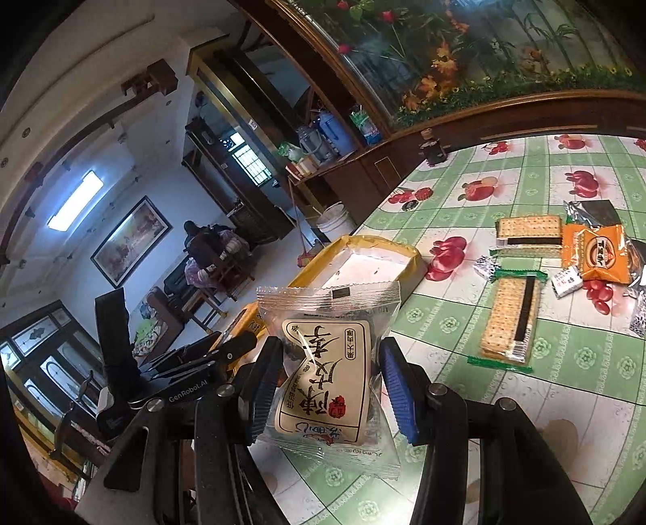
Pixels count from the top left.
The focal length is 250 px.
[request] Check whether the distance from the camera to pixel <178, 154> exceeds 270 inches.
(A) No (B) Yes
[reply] A
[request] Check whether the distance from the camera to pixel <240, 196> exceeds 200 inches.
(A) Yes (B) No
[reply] B
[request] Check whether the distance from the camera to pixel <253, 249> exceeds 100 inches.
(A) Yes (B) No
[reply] A
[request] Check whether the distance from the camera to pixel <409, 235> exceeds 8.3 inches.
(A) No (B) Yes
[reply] B
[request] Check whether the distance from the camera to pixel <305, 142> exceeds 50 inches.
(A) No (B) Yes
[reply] B
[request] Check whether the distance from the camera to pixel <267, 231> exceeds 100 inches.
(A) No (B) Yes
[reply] B
